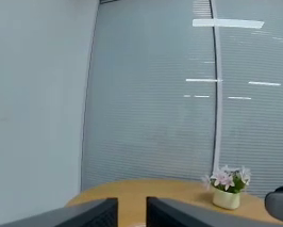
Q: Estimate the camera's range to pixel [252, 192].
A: 93.8 cm
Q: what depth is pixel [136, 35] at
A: 124.7 cm
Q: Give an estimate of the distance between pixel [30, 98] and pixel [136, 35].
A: 93.6 cm
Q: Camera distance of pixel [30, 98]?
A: 94.1 cm
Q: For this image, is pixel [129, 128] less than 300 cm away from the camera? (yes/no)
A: yes
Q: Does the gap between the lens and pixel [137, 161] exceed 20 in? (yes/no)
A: yes
